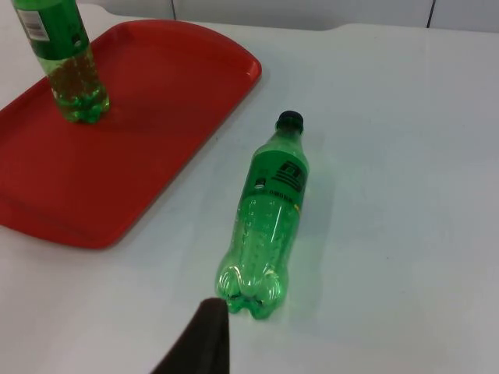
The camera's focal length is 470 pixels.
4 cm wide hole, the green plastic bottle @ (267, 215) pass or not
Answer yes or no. No.
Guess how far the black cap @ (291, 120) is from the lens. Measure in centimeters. 53.0 cm.
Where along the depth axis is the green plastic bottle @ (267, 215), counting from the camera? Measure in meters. 0.426 m.
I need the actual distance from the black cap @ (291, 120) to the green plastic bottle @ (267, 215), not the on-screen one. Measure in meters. 0.150 m.
